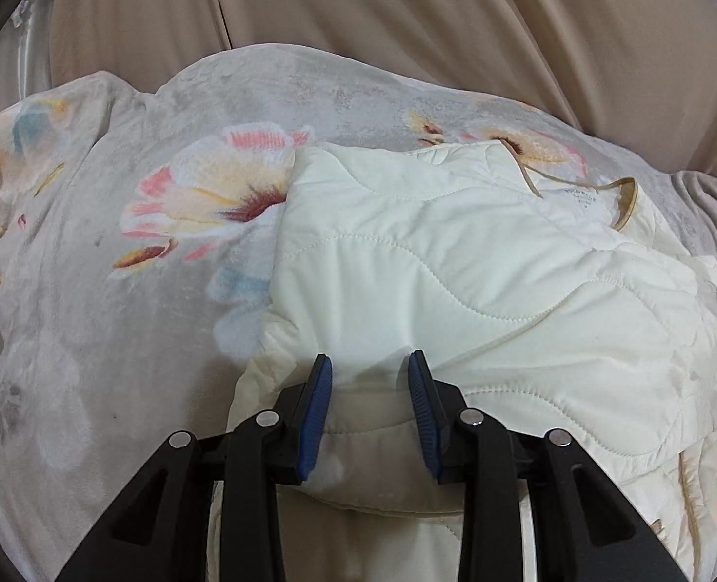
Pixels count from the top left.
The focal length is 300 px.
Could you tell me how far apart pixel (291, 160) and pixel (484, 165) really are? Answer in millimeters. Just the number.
169

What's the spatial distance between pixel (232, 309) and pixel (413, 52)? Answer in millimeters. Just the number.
426

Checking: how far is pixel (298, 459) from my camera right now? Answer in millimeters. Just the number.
66

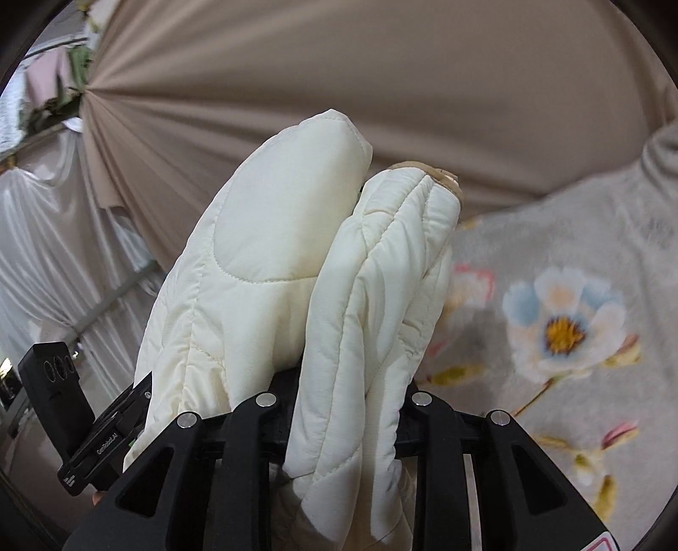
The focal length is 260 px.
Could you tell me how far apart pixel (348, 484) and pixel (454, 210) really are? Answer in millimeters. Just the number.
114

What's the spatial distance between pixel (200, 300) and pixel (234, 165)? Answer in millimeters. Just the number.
450

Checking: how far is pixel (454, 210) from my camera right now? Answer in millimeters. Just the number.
107

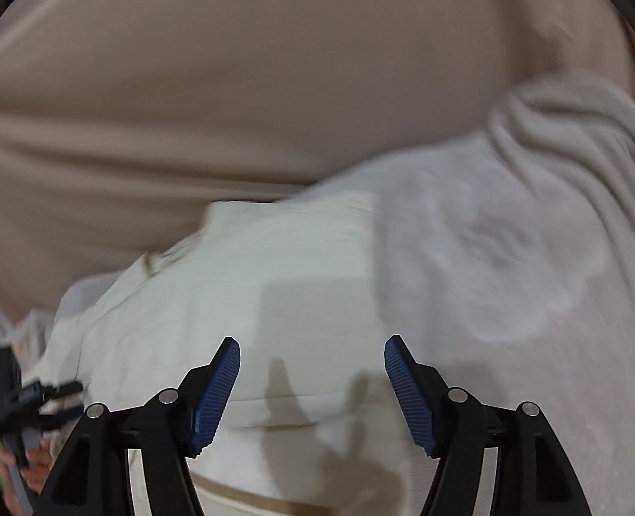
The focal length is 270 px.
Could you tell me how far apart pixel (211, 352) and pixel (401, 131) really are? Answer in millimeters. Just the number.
322

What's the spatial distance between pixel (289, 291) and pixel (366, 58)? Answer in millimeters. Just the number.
261

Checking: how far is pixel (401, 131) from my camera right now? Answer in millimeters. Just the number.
302

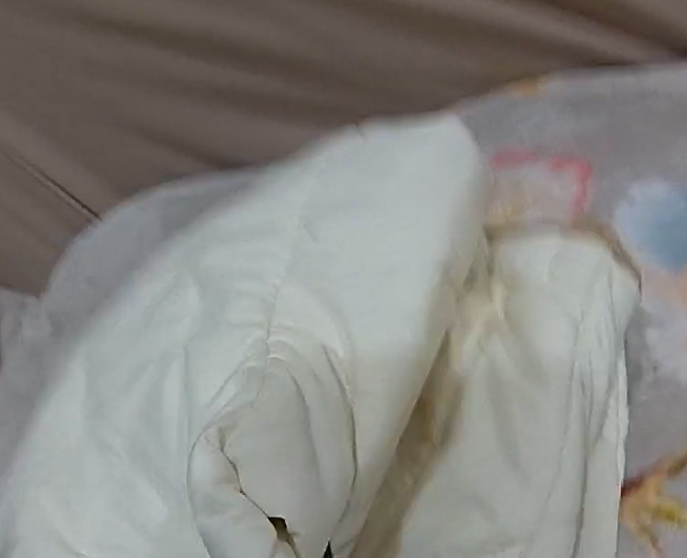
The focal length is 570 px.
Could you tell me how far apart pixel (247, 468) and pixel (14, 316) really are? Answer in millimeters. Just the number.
737

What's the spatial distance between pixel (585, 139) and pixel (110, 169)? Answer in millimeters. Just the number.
481

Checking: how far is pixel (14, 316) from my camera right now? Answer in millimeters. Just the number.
696

